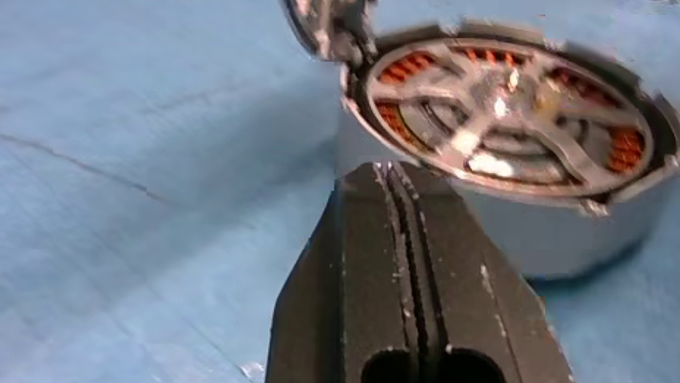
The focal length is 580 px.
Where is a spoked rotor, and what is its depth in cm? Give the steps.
Location: (510, 110)
Opposite edges: (368, 97), (652, 138)
Span in pixels = √((652 - 368)² + (138 - 97)²) = 287 px
Physical span ≈ 7.9 cm
Depth = focal length · physical span / span in pixels = 580 · 7.9 / 287 = 16.0 cm
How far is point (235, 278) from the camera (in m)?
0.144
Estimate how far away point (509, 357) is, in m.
0.061
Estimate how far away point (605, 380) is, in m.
0.128
